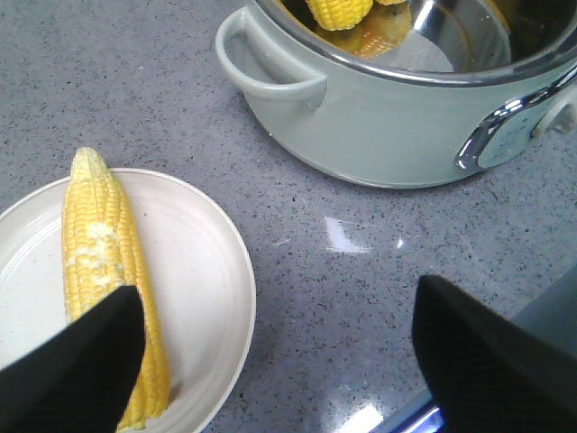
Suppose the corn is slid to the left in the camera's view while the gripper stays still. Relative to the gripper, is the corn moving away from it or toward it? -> away from it
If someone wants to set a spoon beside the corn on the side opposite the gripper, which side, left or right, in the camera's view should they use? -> left
